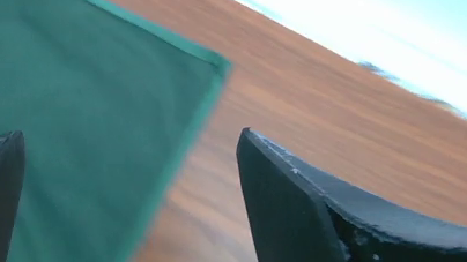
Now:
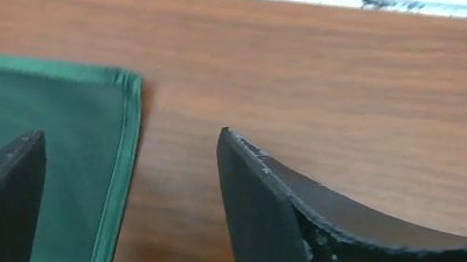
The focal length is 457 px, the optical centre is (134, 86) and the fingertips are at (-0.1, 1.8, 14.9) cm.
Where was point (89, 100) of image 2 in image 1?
[188, 66]
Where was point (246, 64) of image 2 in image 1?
[294, 78]
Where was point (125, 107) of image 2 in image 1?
[211, 79]
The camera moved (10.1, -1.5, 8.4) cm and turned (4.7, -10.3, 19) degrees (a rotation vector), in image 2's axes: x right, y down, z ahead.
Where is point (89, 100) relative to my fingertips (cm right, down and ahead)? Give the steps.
In image 1: (188, 66)
Lens distortion: small
Without the rotation = (188, 66) rotated by (-4.7, 10.3, -19) degrees = (269, 72)
Parallax in x = 269 - 89 = 180 px
Pixels from centre = 269 - 134 = 135 px
Depth = (focal length · move right - pixels from centre · move ahead) / parallax = (457 · 10.1 - 135 · 8.4) / 180 = (4615.7 - 1134) / 180 = 3481.7 / 180 = 19.3 cm
Right of the camera = (x - centre x) · depth / focal length = (89 - 134) · 19.3 / 457 = -1.9 cm
Down from the camera = (y - centre y) · depth / focal length = (100 - 86) · 19.3 / 457 = 0.6 cm
Offset = (right, down, depth) - fingertips = (-1.9, 0.6, 19.3) - (-0.1, 1.8, 14.9) = (-1.8, -1.2, 4.4) cm
If I closed now, would that point be between the fingertips? no
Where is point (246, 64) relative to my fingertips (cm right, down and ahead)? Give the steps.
In image 1: (294, 78)
Lens distortion: small
Without the rotation = (294, 78) rotated by (-4.7, 10.3, -19) degrees = (385, 46)
Parallax in x = 385 - 246 = 139 px
Pixels from centre = 385 - 134 = 251 px
Depth = (focal length · move right - pixels from centre · move ahead) / parallax = (457 · 10.1 - 251 · 8.4) / 139 = (4615.7 - 2108.4) / 139 = 2507.3 / 139 = 18.0 cm
Right of the camera = (x - centre x) · depth / focal length = (246 - 134) · 18.0 / 457 = 4.4 cm
Down from the camera = (y - centre y) · depth / focal length = (64 - 86) · 18.0 / 457 = -0.9 cm
Offset = (right, down, depth) - fingertips = (4.4, -0.9, 18.0) - (-0.1, 1.8, 14.9) = (4.5, -2.7, 3.1) cm
If I closed now, would that point be between the fingertips? no
